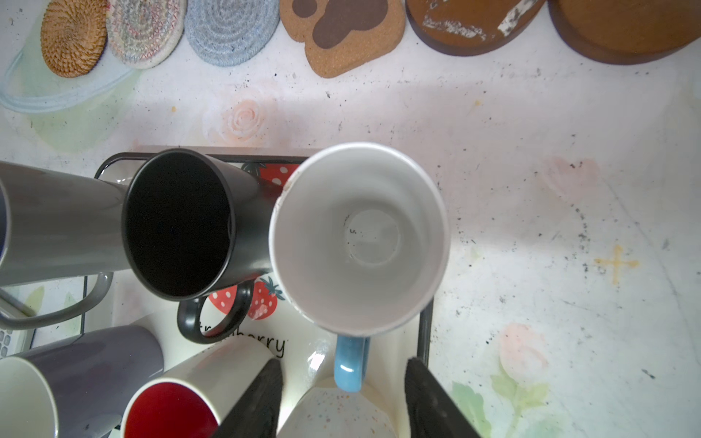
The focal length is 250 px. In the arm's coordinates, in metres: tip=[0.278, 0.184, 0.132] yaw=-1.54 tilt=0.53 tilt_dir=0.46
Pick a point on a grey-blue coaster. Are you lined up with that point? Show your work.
Grey-blue coaster: pixel (230, 28)
Spot straight below the gripper: (355, 339)
Gap right in the image ≈ -0.141 m
Gap up in the image ≈ 0.241 m
Image right, in the arm's axes = (cos(yaw), sin(yaw)) = (cos(-1.54), sin(-1.54)) = (0.031, -1.000)
Image up, in the arm's axes = (-sin(yaw), cos(yaw)) = (1.000, 0.031)
Move = gap right × image right + gap up × image up = -0.141 × (0.031, -1.000) + 0.241 × (1.000, 0.031) = (0.237, 0.148) m
New position = tip + move = (0.278, 0.184) + (0.237, 0.148) = (0.515, 0.332) m
Distance to move = √(0.237² + 0.148²) = 0.279 m
Lined up (within 0.02 m)? 0.279 ≥ 0.02, so no
